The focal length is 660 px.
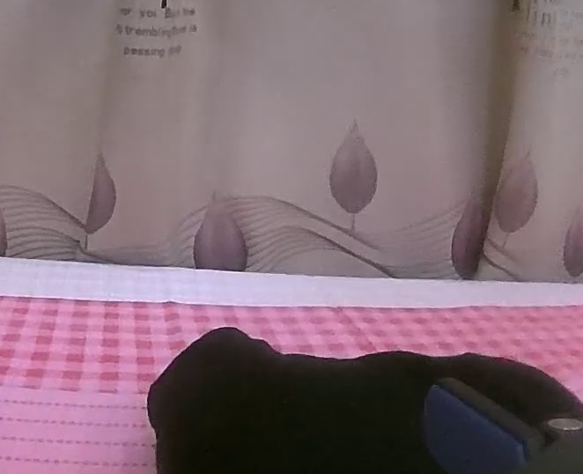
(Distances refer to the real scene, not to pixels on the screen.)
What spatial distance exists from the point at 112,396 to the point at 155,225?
0.848 feet

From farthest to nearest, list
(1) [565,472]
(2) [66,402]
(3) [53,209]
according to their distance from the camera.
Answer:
(3) [53,209], (2) [66,402], (1) [565,472]

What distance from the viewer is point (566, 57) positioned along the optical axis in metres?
0.643

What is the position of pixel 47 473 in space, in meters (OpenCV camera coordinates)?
(-0.129, 0.130, 0.320)

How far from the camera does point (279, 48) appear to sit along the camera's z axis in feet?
2.024

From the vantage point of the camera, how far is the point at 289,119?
0.643 m

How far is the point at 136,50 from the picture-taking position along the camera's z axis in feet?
1.876

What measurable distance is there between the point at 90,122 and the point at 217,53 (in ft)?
0.458

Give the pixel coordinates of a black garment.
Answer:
[290, 457]

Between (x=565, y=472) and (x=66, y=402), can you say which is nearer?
(x=565, y=472)

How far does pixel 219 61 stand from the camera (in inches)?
23.95

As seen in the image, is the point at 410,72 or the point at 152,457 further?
the point at 410,72

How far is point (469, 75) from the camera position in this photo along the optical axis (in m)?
0.661

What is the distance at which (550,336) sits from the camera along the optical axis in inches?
22.58

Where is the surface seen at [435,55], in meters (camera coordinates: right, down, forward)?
(0.152, -0.187, 0.649)

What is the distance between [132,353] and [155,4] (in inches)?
12.07

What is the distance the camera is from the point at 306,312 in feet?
1.908

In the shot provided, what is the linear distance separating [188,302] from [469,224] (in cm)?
33.0

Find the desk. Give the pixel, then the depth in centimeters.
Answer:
(43,343), 46.2 centimeters
